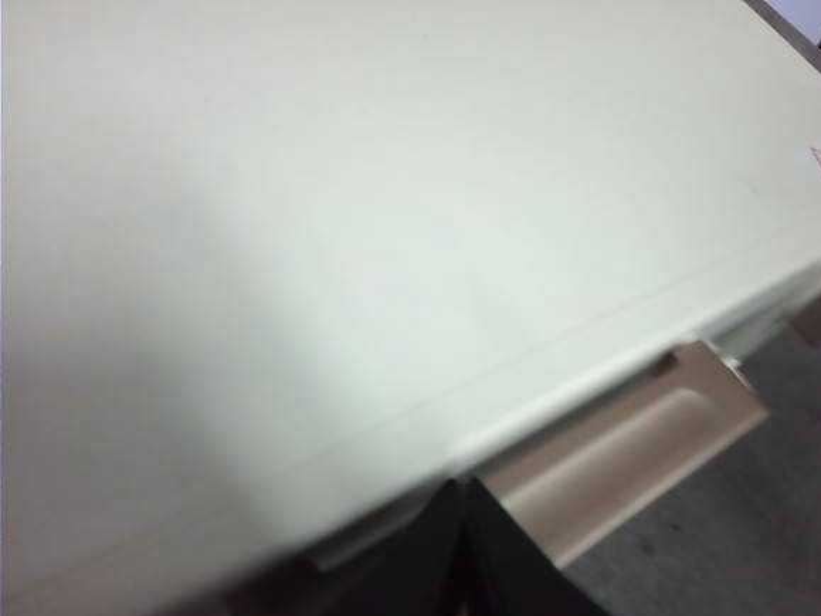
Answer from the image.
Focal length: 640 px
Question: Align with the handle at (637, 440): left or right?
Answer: Right

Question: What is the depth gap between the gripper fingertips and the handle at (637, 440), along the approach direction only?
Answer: Roughly 29 millimetres

